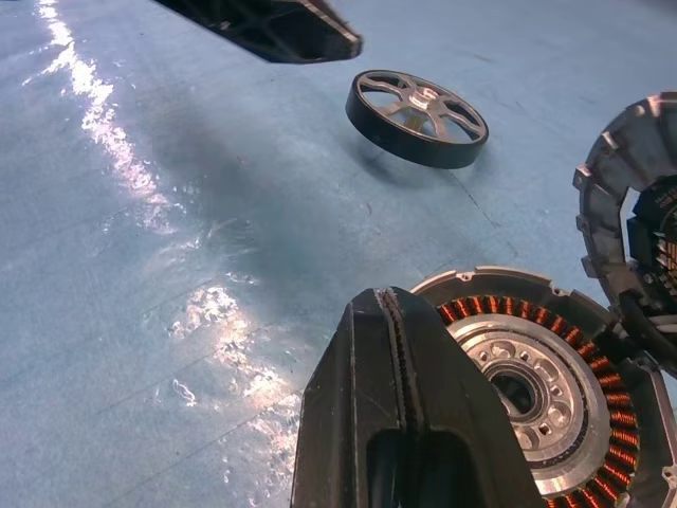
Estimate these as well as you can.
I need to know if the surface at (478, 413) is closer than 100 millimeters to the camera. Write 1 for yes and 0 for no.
1

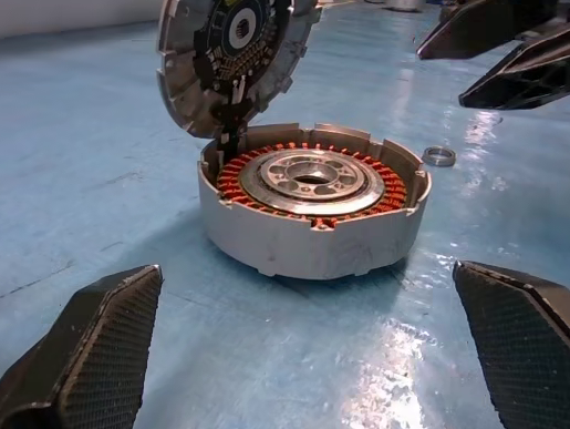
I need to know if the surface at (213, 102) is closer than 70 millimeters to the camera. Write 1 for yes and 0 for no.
0

